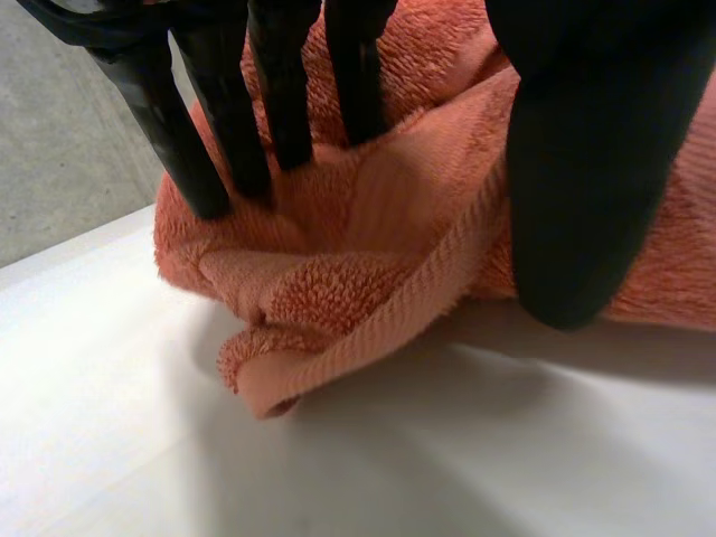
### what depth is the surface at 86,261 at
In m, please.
0.406 metres

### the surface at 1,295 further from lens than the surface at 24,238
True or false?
False

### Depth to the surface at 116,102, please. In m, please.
0.571 metres

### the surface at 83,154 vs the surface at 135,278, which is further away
The surface at 83,154

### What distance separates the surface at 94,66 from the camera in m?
0.551 metres

